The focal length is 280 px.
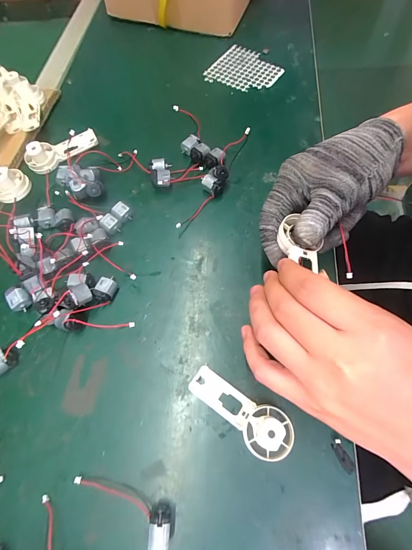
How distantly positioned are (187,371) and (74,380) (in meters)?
0.105

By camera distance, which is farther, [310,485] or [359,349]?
[310,485]

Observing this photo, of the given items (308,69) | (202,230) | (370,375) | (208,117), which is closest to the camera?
(370,375)

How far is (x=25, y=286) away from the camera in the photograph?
0.938 ft

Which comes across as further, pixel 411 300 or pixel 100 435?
pixel 411 300

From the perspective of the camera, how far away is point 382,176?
232 millimetres

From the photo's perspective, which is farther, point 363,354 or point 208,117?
point 208,117

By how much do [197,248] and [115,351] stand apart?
137mm

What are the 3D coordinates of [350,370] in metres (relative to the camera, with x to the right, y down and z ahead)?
(0.084, 0.055, 0.164)

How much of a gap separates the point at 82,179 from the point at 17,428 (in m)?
0.264

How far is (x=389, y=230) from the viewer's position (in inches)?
16.42

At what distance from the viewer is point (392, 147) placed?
0.238m

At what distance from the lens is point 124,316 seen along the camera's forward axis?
0.956ft

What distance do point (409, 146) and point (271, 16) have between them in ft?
1.377

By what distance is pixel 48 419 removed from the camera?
0.251m

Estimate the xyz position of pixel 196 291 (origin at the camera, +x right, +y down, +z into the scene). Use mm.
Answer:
(-10, 18, 298)

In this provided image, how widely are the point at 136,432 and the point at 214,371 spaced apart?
85 mm

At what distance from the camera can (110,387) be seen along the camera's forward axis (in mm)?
261

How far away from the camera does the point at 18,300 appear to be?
0.926ft

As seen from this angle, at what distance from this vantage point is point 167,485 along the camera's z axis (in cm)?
23.0

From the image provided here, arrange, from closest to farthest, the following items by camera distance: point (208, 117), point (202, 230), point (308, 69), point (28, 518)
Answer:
point (28, 518) < point (202, 230) < point (208, 117) < point (308, 69)

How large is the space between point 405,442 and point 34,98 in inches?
21.28

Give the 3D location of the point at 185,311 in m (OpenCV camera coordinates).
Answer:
(-0.021, 0.037, 0.290)
